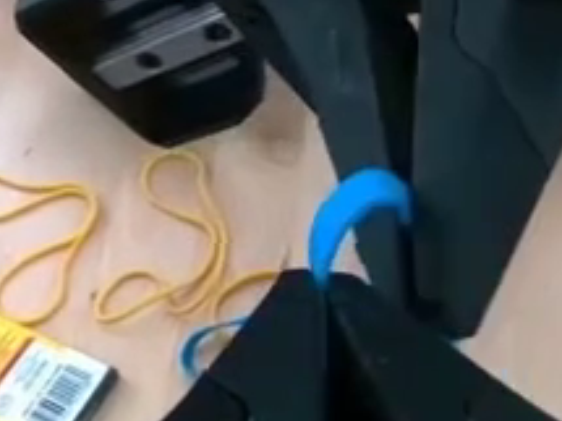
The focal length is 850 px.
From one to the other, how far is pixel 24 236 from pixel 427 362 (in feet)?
1.232

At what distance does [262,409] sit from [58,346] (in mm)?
314

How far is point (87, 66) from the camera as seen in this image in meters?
0.199

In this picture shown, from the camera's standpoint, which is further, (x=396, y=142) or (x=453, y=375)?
(x=396, y=142)

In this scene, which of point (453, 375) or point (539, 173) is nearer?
point (453, 375)

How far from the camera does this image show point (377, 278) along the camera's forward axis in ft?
0.400

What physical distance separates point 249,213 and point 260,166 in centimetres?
3.1

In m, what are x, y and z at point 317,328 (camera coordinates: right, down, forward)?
(0.004, 0.012, 0.087)

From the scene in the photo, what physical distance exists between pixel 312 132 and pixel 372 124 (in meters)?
0.308

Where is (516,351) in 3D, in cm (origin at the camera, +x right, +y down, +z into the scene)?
(9.2, 5.5, 34.2)

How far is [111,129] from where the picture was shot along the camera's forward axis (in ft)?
1.532

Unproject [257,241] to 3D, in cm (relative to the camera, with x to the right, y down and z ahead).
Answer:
(-1.1, 1.4, 39.9)

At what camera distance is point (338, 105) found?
0.137m

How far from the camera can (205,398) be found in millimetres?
71

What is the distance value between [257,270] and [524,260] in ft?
0.381

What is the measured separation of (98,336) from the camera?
38.0 cm

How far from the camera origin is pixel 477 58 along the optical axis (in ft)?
0.413

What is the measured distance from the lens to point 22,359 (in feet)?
1.196

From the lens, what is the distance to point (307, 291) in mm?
98
